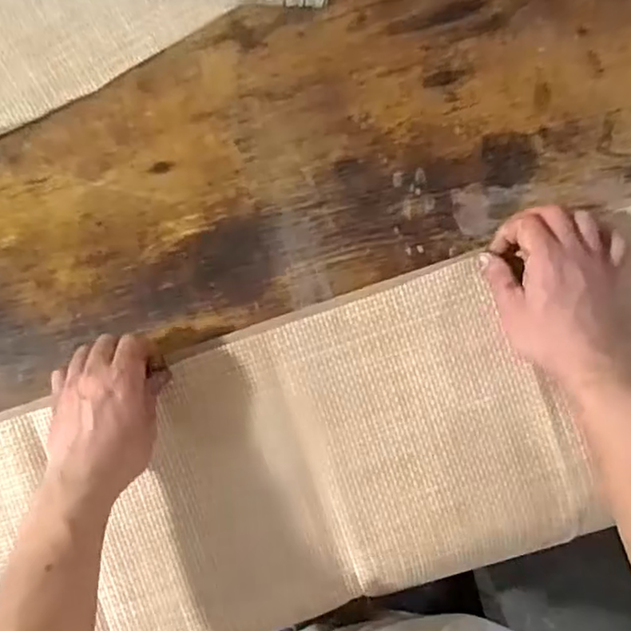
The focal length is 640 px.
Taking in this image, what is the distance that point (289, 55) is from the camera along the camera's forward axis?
60.9 cm

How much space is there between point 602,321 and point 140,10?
45.9cm

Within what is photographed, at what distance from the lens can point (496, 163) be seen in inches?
23.07

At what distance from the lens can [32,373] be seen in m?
0.560

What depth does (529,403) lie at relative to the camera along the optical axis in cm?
54.1

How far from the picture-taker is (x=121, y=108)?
601 millimetres

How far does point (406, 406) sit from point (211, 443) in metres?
0.170

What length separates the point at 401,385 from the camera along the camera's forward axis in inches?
21.47

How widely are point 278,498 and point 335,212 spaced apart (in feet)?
0.807

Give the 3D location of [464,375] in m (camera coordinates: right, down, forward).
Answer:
(0.127, 0.058, 0.549)

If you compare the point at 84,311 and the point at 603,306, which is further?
the point at 84,311

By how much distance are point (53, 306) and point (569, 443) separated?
460 mm

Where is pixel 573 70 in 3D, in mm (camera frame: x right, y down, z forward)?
(220, -194, 612)

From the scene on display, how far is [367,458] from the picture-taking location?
533 mm

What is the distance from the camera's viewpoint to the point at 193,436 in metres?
0.528

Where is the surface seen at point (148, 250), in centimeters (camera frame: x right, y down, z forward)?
(-14.4, -4.6, 57.7)

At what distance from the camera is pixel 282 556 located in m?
0.505

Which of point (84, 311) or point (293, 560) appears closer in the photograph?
point (293, 560)

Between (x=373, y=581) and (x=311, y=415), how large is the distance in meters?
0.151

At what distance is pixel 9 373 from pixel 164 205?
196mm

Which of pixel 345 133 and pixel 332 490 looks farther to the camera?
pixel 345 133
